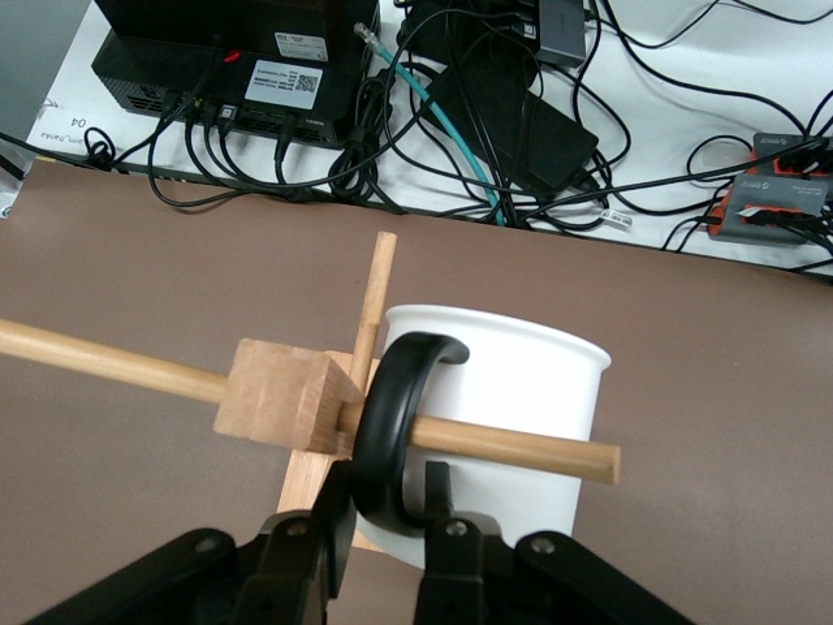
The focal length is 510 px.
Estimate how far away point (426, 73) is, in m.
0.57
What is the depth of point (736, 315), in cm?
50.1
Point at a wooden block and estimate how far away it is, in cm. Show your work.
Location: (288, 391)
Endpoints: (281, 445), (300, 348)
Apparent size = sqrt((300 - 281)^2 + (445 - 348)^2) = 99 px
Real size: about 2.5 cm
Distance = focal length * real size / apparent size = 510 * 2.5 / 99 = 12.9 cm
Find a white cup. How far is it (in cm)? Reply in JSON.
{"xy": [530, 376], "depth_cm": 16.9}
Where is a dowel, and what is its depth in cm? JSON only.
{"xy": [24, 341], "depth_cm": 14.2}
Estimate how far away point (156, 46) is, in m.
0.52
